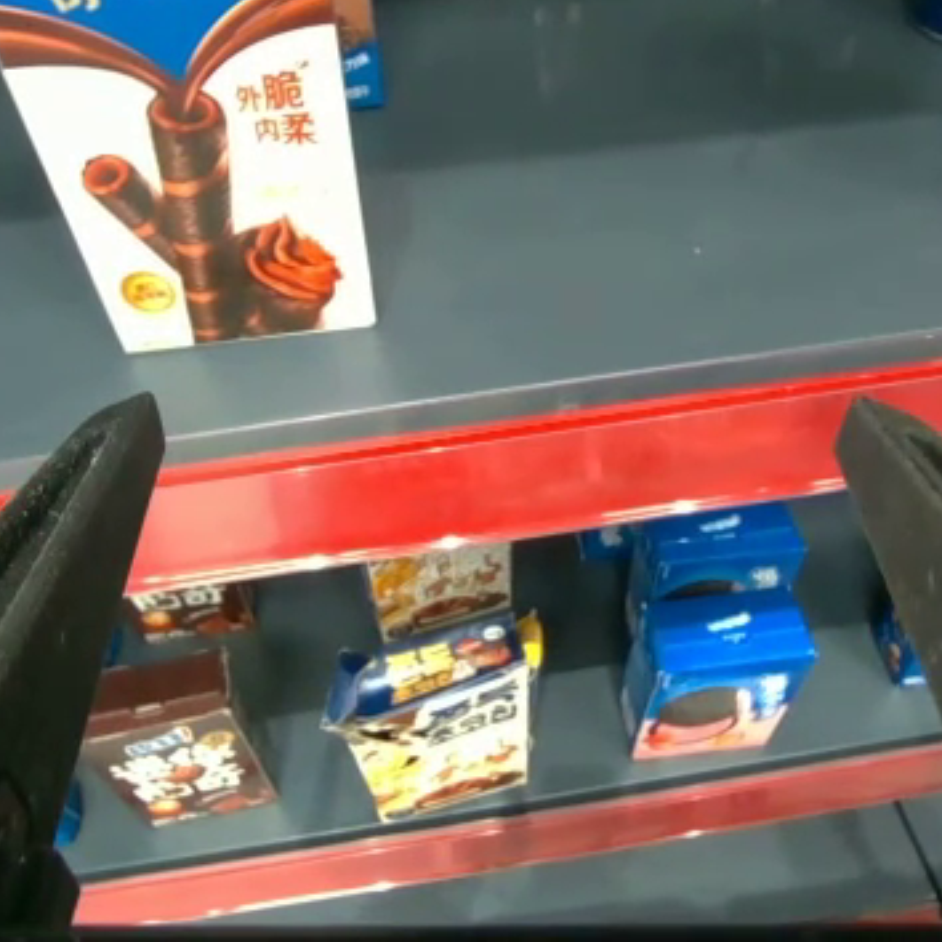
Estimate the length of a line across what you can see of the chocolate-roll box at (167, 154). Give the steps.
Physical span ≈ 7.8 cm
Edges: (45, 170), (346, 133)
Apparent span = √((346 − 45)² + (170 − 133)²) = 303 px
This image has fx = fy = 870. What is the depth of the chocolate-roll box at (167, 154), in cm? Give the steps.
Distance from the camera = focal length × physical span / apparent span = 870 × 7.8 / 303 = 22.4 cm
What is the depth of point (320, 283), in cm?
25.6
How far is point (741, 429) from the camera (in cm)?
24.6
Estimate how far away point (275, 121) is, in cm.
21.9
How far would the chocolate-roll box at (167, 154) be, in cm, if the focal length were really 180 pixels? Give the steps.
Distance from the camera = focal length × physical span / apparent span = 180 × 7.8 / 303 = 4.6 cm
